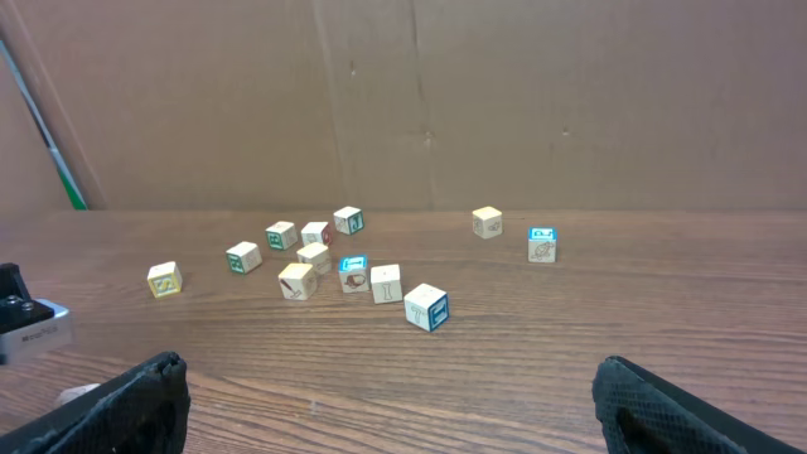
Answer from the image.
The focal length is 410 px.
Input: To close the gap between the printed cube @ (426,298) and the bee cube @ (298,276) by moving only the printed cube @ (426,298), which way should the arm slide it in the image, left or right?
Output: left
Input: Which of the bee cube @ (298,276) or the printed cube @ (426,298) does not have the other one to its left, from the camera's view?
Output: the bee cube
